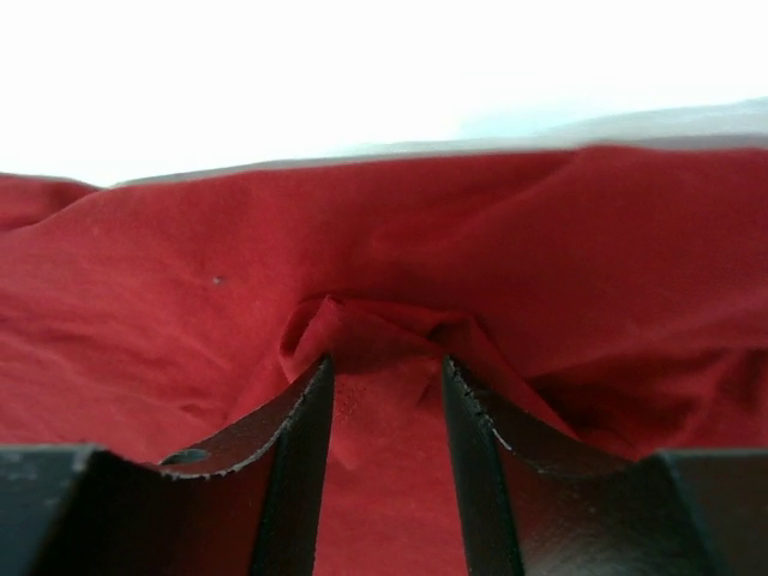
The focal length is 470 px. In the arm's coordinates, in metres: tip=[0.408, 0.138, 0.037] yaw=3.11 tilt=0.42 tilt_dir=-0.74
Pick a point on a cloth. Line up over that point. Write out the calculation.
Cloth: at (593, 276)
Going straight down, the gripper lands at: (395, 339)
Offset right in the image ≈ 0.054 m
Offset up in the image ≈ 0.032 m
Image right, in the arm's axes = (cos(yaw), sin(yaw)) = (cos(3.11), sin(3.11)) = (-1.000, 0.032)
Image up, in the arm's axes = (-sin(yaw), cos(yaw)) = (-0.032, -1.000)
Move = offset right * image right + offset up * image up = 0.054 * (-1.000, 0.032) + 0.032 * (-0.032, -1.000) = (-0.055, -0.030) m
Target = tip + move = (0.408, 0.138) + (-0.055, -0.030) = (0.353, 0.108) m
Length of the move = sqrt((-0.055)^2 + (-0.030)^2) = 0.063 m
Already lined up (within 0.02 m)? 0.063 >= 0.02, so no
